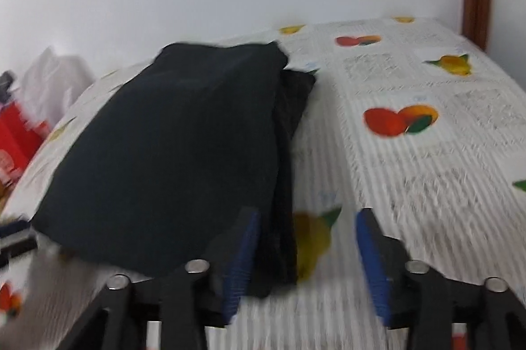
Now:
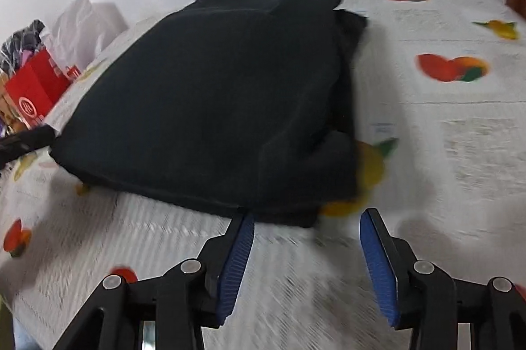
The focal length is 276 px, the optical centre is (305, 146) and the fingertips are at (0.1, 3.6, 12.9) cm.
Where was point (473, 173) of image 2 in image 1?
[419, 233]
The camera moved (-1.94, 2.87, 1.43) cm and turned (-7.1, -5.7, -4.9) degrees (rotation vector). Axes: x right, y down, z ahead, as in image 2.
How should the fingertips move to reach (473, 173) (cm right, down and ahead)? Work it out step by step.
Match in image 1: (419, 233)
Lens distortion: too large to triangulate
Depth: about 15.3 cm
Right of the camera: about 10.8 cm
Down from the camera: about 1.8 cm
From the fingertips = (right, down, depth) - fingertips = (10.8, 1.8, 15.3) - (0.1, 3.6, 12.9) = (10.7, -1.8, 2.4) cm
Would the fingertips close on that exact spot? no
